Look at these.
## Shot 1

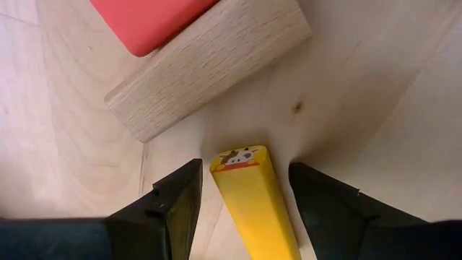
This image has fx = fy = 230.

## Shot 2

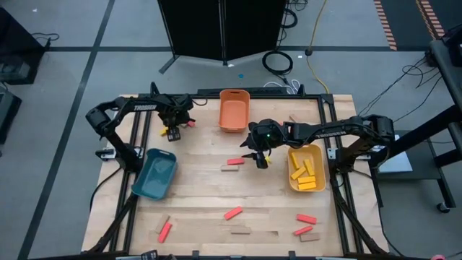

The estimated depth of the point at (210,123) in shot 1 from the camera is 93 millimetres.
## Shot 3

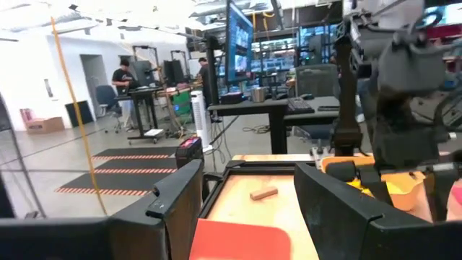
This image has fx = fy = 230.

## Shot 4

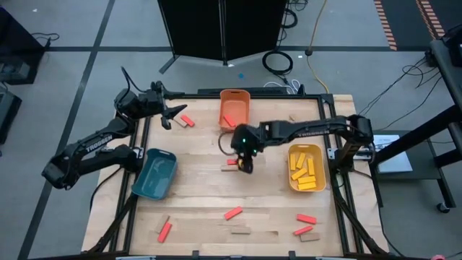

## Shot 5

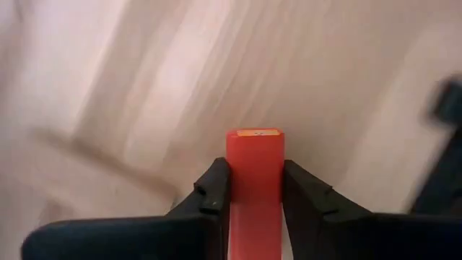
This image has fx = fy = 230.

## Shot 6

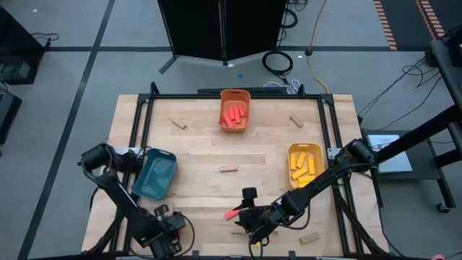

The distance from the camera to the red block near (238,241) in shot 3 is 417 millimetres.
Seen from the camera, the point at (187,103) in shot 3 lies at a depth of 4946 millimetres.
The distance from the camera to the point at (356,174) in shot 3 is 324 millimetres.
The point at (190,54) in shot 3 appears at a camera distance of 5588 millimetres.
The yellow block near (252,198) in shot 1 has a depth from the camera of 95 millimetres.
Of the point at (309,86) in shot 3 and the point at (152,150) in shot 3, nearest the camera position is the point at (309,86) in shot 3.
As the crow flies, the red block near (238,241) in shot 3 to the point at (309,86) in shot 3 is 2334 millimetres.
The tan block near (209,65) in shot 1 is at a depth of 71 millimetres.
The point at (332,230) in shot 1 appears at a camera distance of 74 millimetres.
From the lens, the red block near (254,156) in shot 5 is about 93 millimetres away.
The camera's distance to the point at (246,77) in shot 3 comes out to 1704 millimetres.
